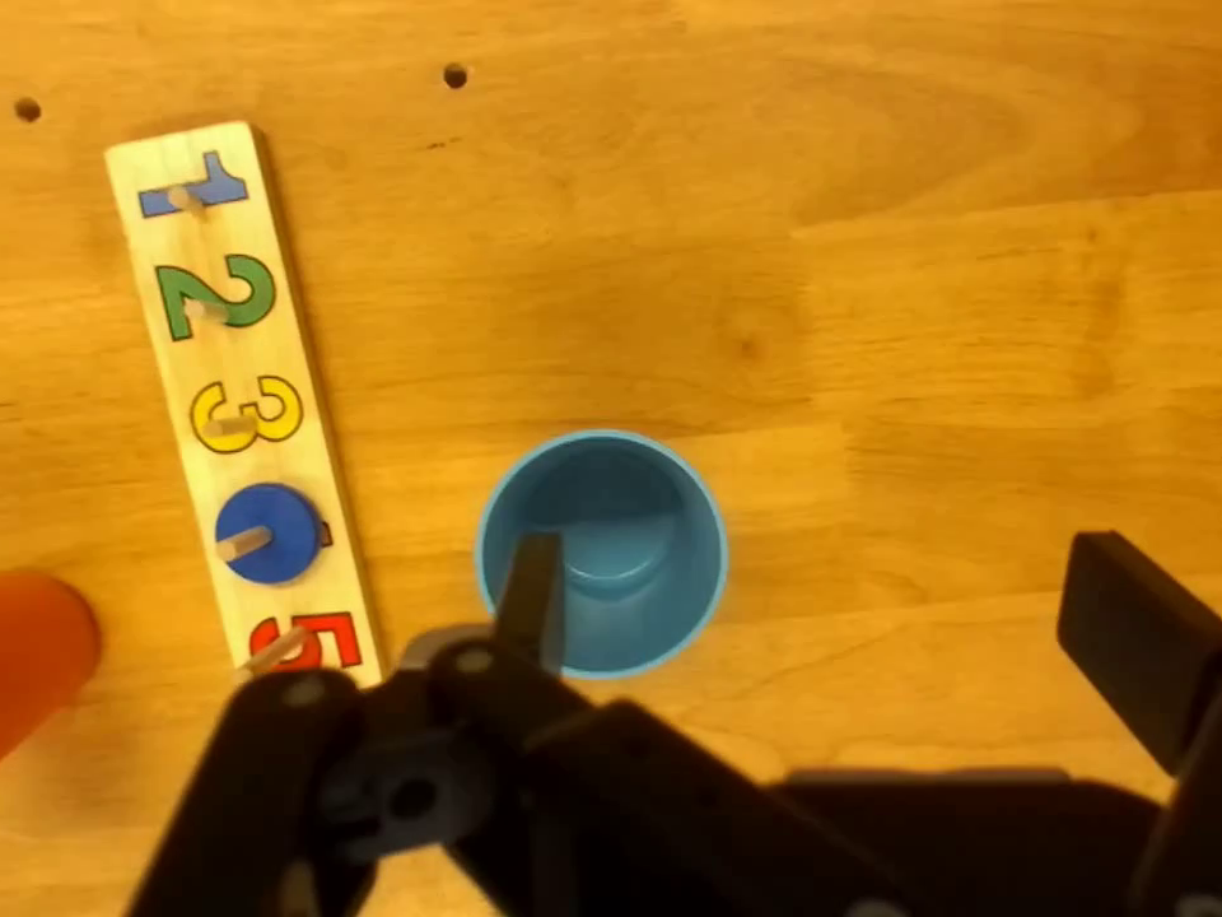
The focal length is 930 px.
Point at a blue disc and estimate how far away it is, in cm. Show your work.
Position in the image: (269, 504)
Edges: (246, 488), (293, 579)
Span in the image = √((293 - 246)² + (579 - 488)²) = 102 px
Actual span ≈ 3.8 cm
Distance = focal length × actual span / span in the image = 930 × 3.8 / 102 = 34.6 cm
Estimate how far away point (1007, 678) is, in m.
0.372
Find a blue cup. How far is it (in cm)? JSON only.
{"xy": [602, 488], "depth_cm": 35.9}
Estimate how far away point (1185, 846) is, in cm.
7.5
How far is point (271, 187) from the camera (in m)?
0.348
